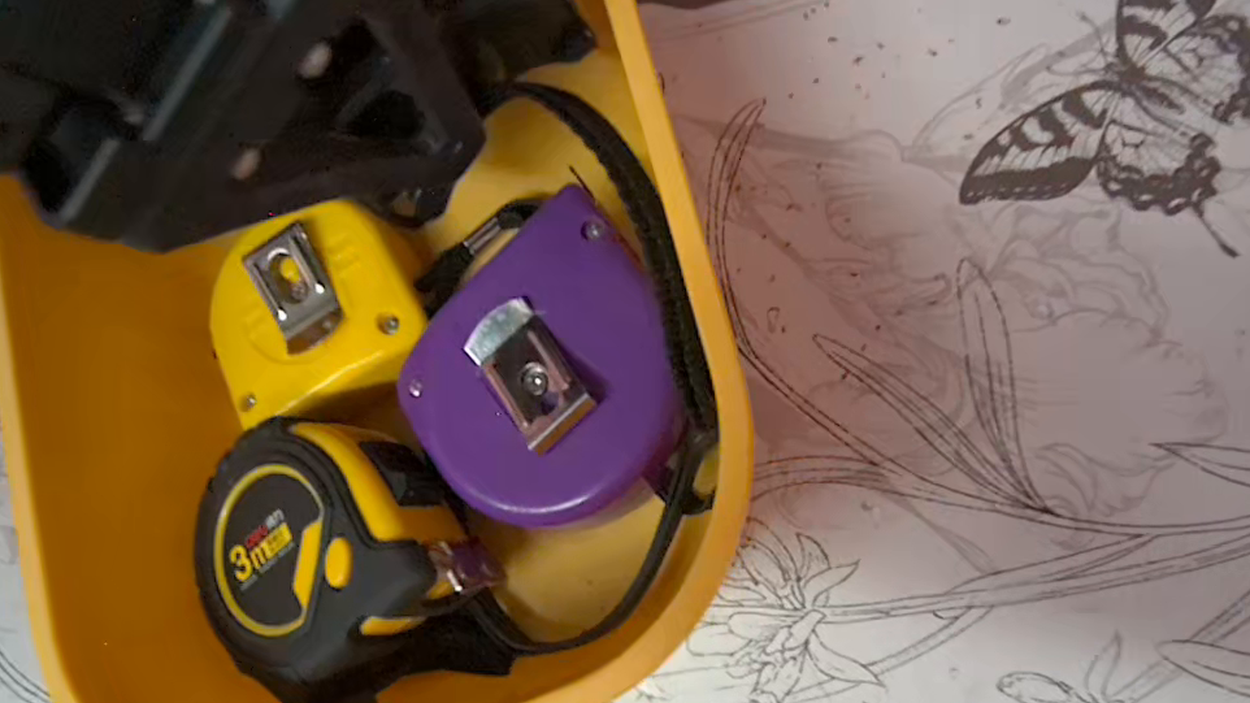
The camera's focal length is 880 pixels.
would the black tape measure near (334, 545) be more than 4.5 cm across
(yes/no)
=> Yes.
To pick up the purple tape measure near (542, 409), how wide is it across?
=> 6.5 cm.
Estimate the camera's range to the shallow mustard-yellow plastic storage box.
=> 21.8 cm.
